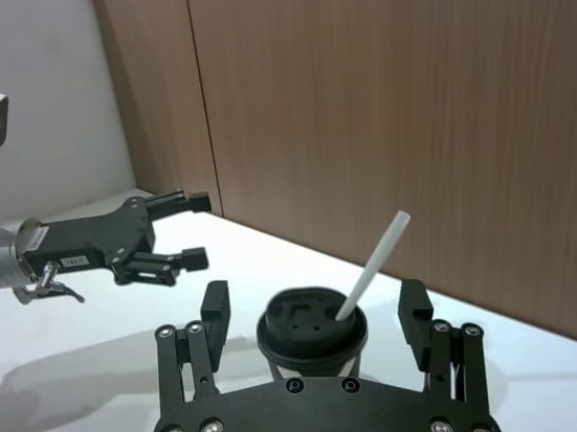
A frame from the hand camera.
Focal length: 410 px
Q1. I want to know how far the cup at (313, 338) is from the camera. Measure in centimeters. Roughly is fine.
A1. 32 cm.

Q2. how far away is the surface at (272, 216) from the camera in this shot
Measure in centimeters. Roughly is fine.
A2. 69 cm.

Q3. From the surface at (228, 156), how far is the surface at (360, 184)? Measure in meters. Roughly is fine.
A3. 0.28 m.

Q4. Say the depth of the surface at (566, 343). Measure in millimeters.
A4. 399 mm.

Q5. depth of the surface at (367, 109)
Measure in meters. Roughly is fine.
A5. 0.46 m.

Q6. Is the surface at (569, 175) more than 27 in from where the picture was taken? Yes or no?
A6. No.

